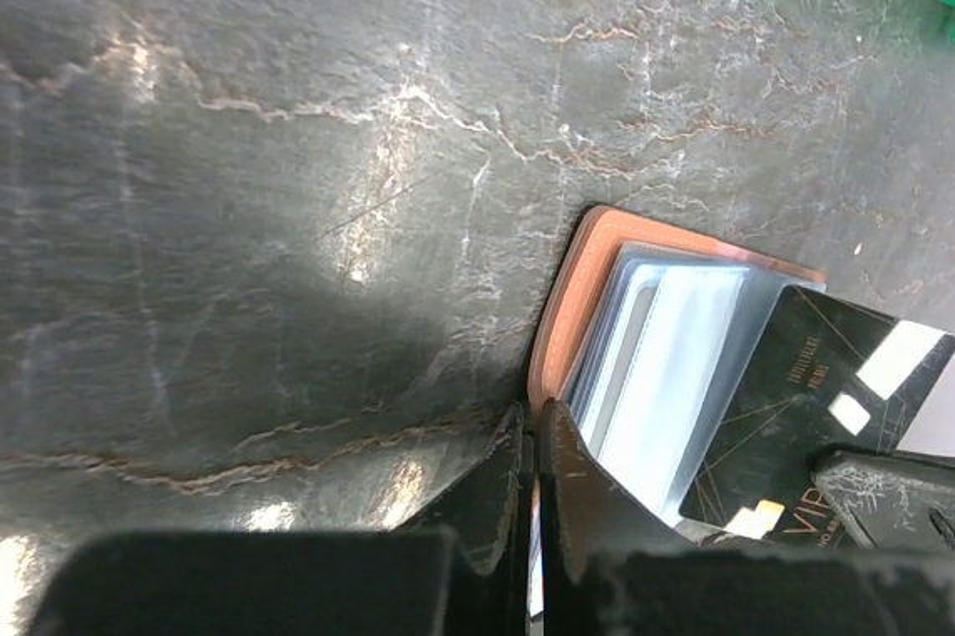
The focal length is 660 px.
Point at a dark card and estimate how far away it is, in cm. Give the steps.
Position in the image: (842, 375)
Edges: (738, 388), (871, 451)
Apparent size = sqrt((871 - 738)^2 + (451 - 388)^2) = 147 px
Actual size ≈ 4.6 cm
Distance = focal length * actual size / apparent size = 660 * 4.6 / 147 = 20.7 cm
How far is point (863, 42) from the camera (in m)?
0.195
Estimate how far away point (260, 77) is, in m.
0.079
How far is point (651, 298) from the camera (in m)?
0.156
